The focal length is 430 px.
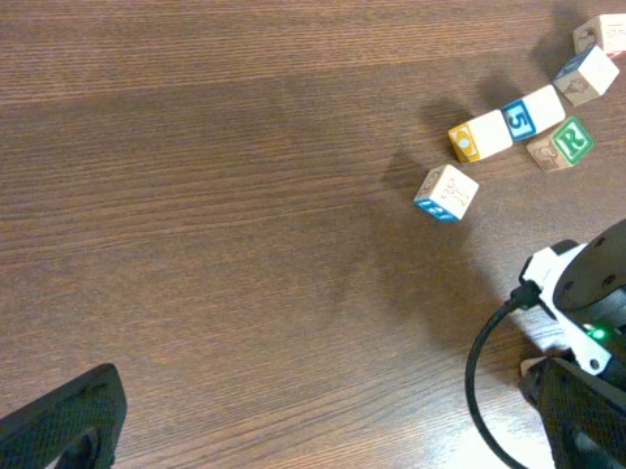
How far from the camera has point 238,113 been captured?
1.025ft

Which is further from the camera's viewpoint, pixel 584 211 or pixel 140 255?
pixel 584 211

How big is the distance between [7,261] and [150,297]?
9.2cm

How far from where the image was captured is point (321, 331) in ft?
1.044

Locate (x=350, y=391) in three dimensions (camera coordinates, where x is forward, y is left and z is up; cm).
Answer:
(32.1, -2.9, -12.0)

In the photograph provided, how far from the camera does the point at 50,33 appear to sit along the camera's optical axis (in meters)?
0.293

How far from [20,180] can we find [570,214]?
0.425 m

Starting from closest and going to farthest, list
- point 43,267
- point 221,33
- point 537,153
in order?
point 43,267 → point 221,33 → point 537,153

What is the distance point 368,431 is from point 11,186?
1.000ft

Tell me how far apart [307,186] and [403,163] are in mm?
80

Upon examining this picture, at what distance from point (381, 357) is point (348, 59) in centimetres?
23.3

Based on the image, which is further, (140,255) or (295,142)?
(295,142)

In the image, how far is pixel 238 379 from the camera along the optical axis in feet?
1.008

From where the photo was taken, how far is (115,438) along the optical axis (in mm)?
94

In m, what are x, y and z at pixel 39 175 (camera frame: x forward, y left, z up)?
(0.290, 0.181, 0.040)

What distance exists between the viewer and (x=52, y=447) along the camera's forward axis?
74mm

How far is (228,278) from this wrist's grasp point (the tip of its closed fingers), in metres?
0.222

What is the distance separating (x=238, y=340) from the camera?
1.010 feet

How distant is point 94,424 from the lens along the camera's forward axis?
8.5cm

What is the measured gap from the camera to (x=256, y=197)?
31.3 cm

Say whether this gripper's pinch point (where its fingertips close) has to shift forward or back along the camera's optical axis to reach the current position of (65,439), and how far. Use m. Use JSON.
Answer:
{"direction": "back", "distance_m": 0.018}

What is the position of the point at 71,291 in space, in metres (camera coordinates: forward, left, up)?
(0.291, 0.162, -0.038)

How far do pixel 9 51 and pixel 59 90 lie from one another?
0.038 meters

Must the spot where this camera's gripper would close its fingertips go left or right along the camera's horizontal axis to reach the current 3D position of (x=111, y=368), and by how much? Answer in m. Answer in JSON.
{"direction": "left", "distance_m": 0.047}

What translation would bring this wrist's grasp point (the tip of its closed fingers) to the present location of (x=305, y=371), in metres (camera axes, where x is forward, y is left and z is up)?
(0.220, 0.009, -0.068)

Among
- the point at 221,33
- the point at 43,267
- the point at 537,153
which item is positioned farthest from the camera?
the point at 537,153

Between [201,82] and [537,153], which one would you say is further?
[537,153]
